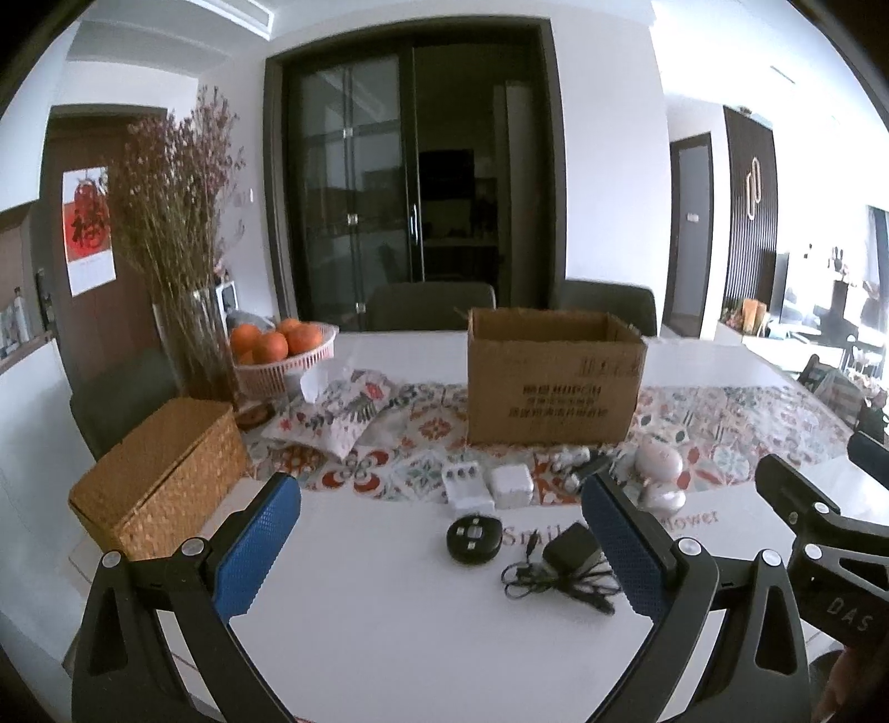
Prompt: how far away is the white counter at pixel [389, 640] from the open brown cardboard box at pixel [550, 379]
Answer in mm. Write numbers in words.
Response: Three hundred thirty-one millimetres.

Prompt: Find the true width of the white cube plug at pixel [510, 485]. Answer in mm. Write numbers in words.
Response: Fifty millimetres.

